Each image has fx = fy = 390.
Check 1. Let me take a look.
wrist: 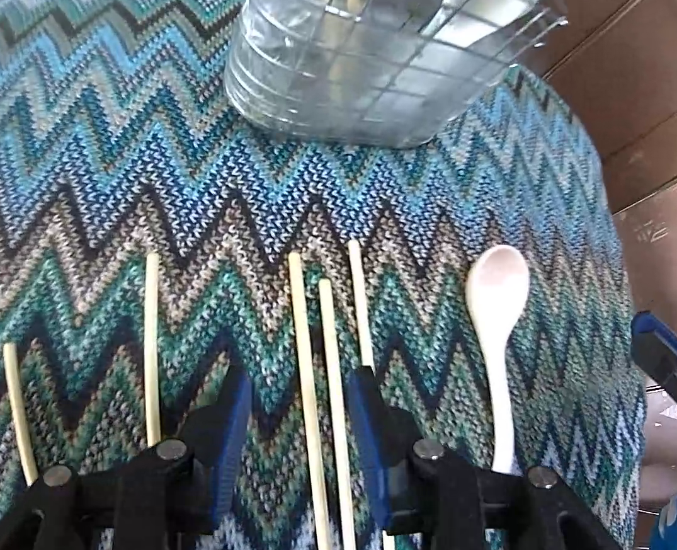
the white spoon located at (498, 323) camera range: 21.5 centimetres.
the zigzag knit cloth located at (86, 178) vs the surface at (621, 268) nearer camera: The zigzag knit cloth located at (86, 178).
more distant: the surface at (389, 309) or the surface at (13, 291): The surface at (389, 309).
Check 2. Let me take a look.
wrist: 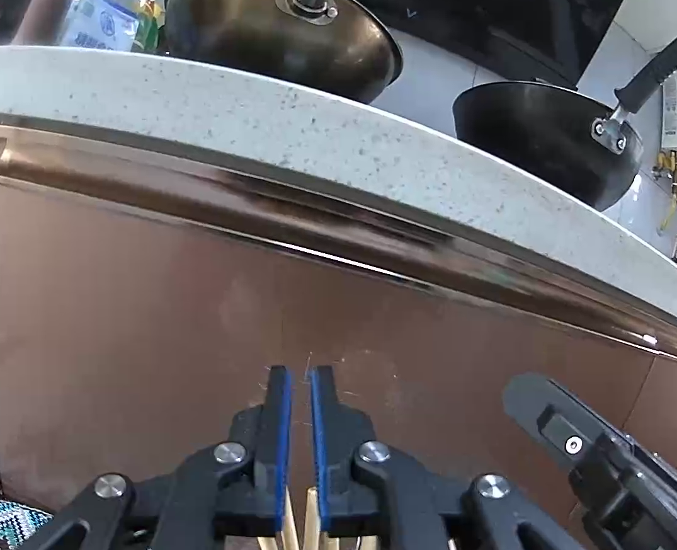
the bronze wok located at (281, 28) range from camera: 33.3 centimetres.
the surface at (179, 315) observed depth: 19.6 centimetres.
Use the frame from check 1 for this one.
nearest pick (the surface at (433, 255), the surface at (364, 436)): The surface at (364, 436).
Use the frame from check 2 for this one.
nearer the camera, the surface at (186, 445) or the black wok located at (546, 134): The surface at (186, 445).
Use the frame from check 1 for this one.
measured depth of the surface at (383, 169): 22.2 centimetres.
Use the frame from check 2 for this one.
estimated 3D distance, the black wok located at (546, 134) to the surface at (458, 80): 43.6 centimetres.
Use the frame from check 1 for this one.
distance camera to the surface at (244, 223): 17.9 centimetres.
